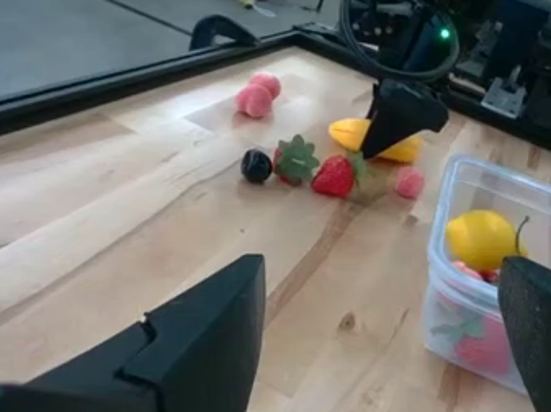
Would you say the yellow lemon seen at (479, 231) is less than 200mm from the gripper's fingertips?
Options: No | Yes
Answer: No
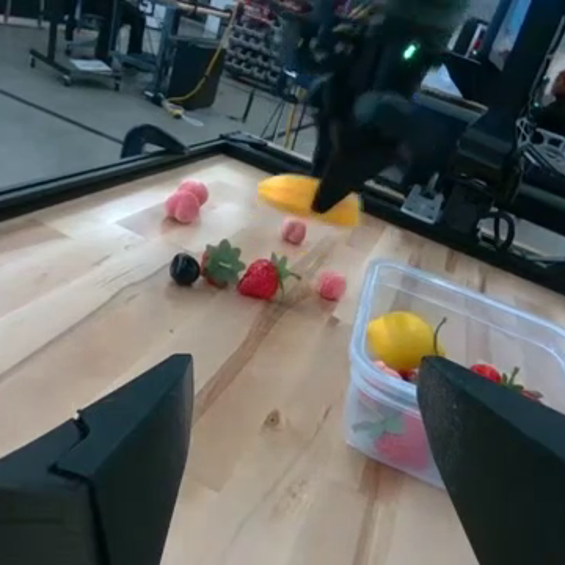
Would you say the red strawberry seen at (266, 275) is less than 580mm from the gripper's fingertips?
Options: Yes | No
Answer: Yes
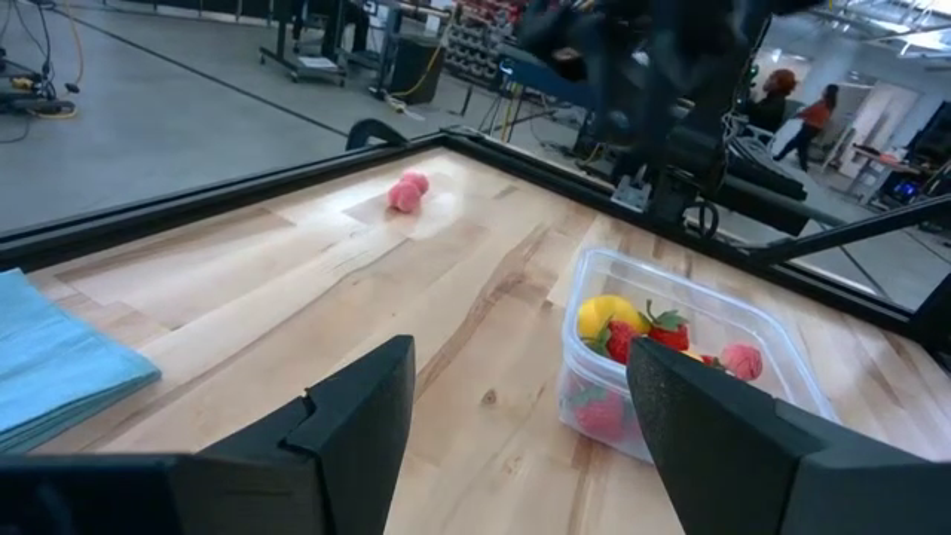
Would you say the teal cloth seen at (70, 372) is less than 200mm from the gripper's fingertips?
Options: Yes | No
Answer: No
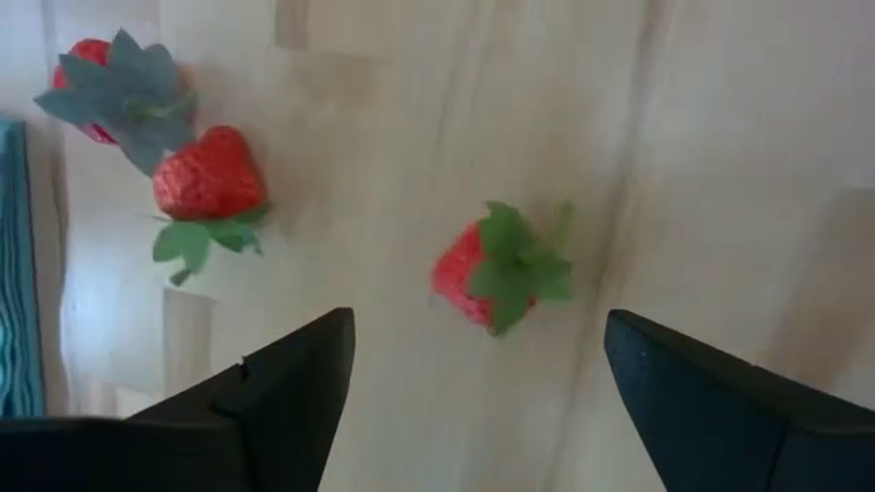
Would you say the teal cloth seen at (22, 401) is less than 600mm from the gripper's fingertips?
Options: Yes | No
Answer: Yes
